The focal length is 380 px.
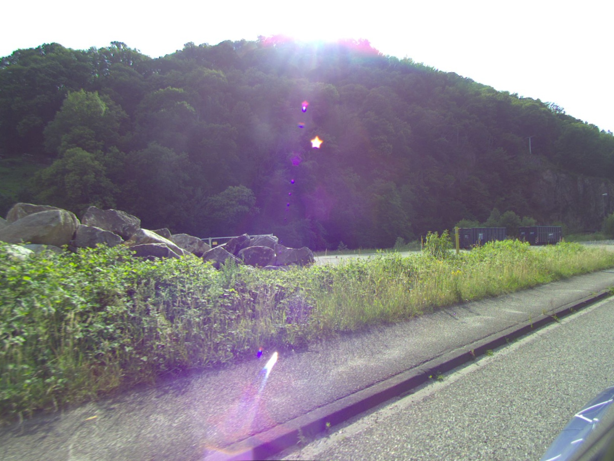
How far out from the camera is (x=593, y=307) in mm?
7645

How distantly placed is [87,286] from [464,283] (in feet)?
22.7

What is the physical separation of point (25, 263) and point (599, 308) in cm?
946

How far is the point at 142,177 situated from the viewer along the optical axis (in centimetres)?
6893

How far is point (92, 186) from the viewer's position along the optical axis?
224 ft

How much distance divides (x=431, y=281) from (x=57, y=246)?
703 centimetres

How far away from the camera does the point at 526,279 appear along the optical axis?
9791 mm

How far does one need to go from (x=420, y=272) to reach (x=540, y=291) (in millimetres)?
3147

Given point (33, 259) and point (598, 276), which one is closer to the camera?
point (33, 259)

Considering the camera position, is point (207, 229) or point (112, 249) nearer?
point (112, 249)

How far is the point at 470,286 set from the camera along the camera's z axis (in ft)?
27.1

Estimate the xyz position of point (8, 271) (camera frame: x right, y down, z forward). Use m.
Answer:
(-3.75, 0.50, 4.54)

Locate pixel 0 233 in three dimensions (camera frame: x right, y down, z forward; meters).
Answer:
(-5.10, 0.06, 6.00)

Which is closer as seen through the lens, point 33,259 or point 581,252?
point 33,259

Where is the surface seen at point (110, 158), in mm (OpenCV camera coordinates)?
(-35590, -12547, 66535)

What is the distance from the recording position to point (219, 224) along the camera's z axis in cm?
7526

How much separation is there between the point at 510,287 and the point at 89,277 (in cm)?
870

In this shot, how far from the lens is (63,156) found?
60.2 meters

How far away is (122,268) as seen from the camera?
16.6 feet

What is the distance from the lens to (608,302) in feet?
26.7

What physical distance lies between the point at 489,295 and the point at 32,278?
804 centimetres

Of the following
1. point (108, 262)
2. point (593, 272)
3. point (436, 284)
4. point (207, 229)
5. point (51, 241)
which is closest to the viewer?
point (108, 262)

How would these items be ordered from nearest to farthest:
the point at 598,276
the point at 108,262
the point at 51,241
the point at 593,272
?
the point at 108,262 < the point at 51,241 < the point at 598,276 < the point at 593,272
